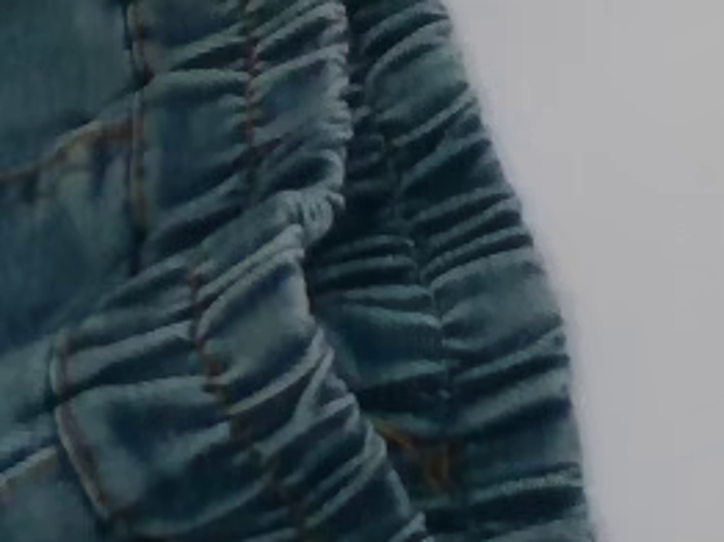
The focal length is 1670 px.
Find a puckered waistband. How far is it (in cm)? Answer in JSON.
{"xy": [313, 402], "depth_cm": 25.3}
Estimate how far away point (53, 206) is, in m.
0.313
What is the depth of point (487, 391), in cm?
25.9
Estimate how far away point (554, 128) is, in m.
0.281
